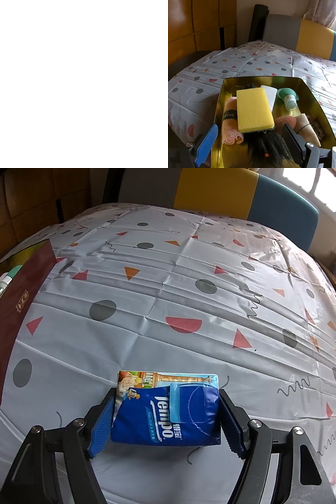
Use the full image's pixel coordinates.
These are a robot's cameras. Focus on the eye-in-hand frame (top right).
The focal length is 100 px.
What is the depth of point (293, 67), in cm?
50.0
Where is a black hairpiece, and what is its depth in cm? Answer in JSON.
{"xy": [268, 152], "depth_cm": 15.9}
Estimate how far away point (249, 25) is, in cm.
115.3
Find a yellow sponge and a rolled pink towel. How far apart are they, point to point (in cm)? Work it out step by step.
Yellow sponge: at (253, 108), depth ≈ 20.3 cm
Rolled pink towel: at (229, 127), depth ≈ 19.8 cm
Offset in the image plane ≈ 6.4 cm
Depth offset = 20.3 − 19.8 = 0.5 cm
Total distance = √(offset in the image plane² + depth offset²) = √(6.4² + 0.5²) = 6.4 cm
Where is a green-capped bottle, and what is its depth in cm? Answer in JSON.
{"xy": [289, 98], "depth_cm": 26.7}
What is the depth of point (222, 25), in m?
0.950
